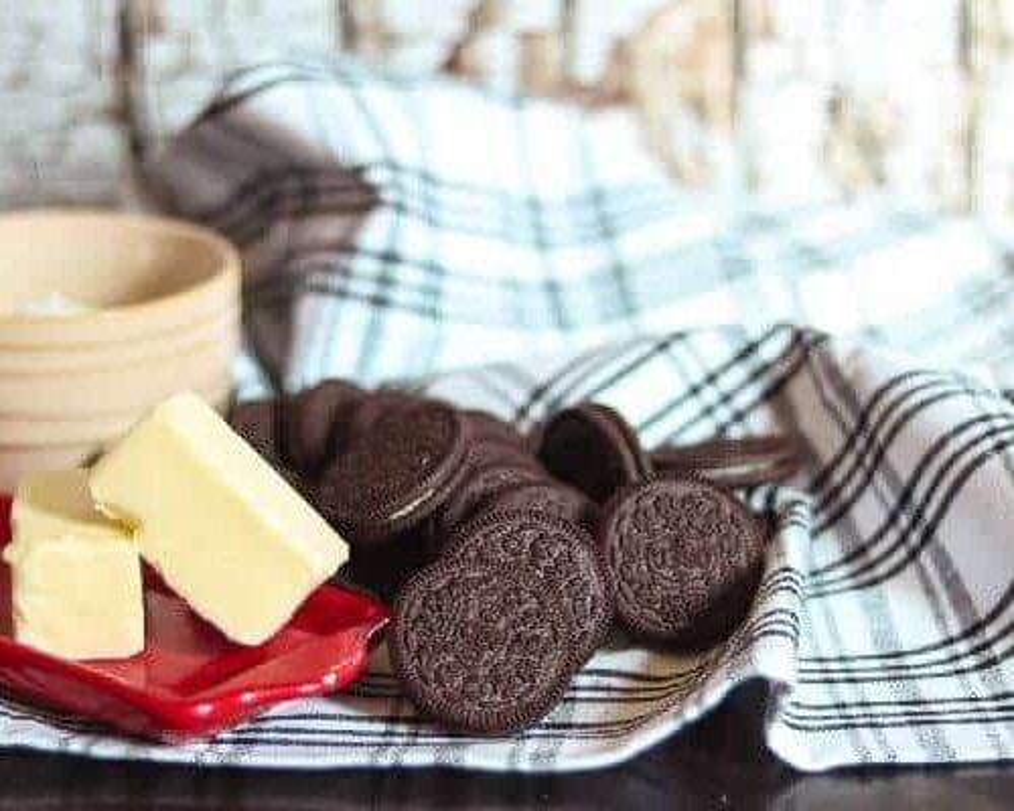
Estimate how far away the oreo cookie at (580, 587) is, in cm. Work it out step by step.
Edges: (465, 523), (603, 642)
Real size ≈ 3.6 cm
Size in pixels = √((603 - 465)² + (642 - 523)²) = 182 px
Focal length ≈ 2660 px
Distance = focal length × real size / size in pixels = 2660 × 3.6 / 182 = 52.6 cm
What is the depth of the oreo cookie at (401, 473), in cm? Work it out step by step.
Edges: (339, 530), (458, 410)
Real size ≈ 3.5 cm
Size in pixels = √((458 - 339)² + (530 - 410)²) = 169 px
Distance = focal length × real size / size in pixels = 2660 × 3.5 / 169 = 55.1 cm
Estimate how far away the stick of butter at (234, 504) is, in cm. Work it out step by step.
Edges: (126, 433), (301, 606)
Real size ≈ 4.8 cm
Size in pixels = √((301 - 126)² + (606 - 433)²) = 246 px
Distance = focal length × real size / size in pixels = 2660 × 4.8 / 246 = 51.9 cm
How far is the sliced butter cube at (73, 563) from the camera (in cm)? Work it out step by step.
Edges: (74, 467), (74, 660)
Real size ≈ 3.7 cm
Size in pixels = 660 - 467 = 193 px
Distance = focal length × real size / size in pixels = 2660 × 3.7 / 193 = 51.0 cm
